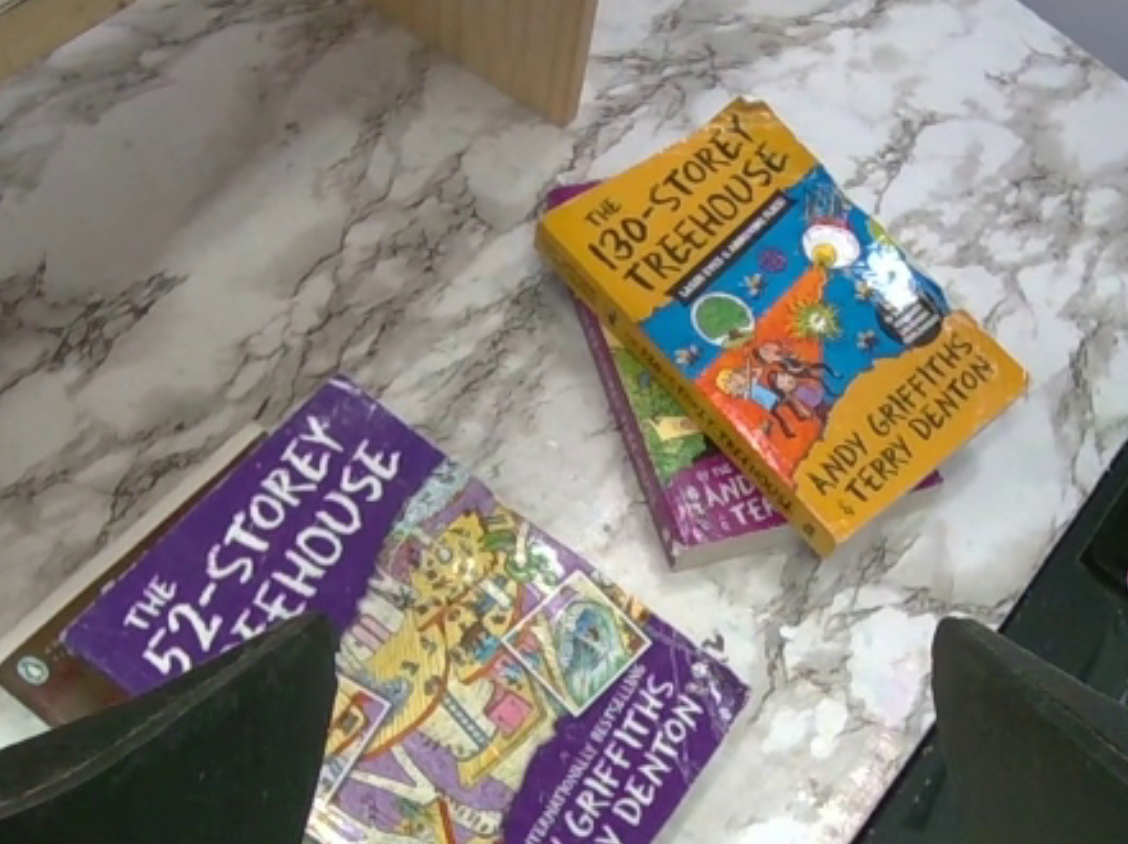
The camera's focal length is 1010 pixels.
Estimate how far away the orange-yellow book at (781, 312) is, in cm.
46.9
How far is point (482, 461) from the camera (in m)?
0.438
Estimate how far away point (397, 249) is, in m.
0.477
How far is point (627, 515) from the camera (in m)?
0.443
